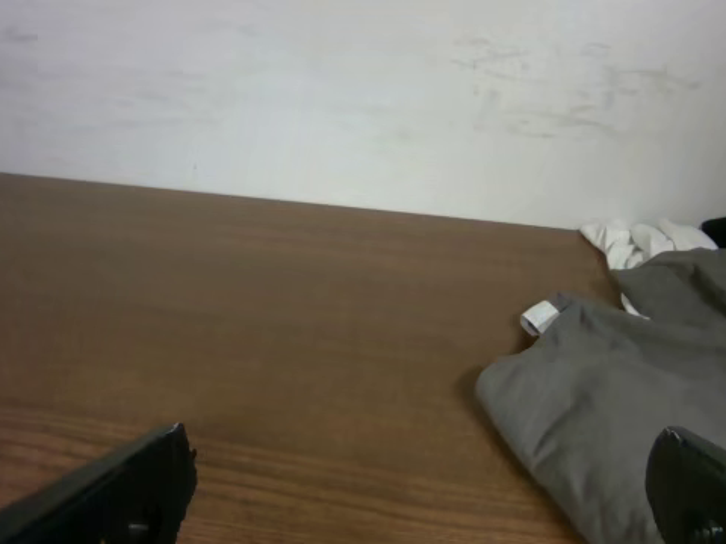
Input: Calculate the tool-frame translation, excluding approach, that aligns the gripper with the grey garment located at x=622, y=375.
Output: You'd move 4.9 inches to the right and 4.5 inches down.
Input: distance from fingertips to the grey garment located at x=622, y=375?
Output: That's about 9.6 inches.
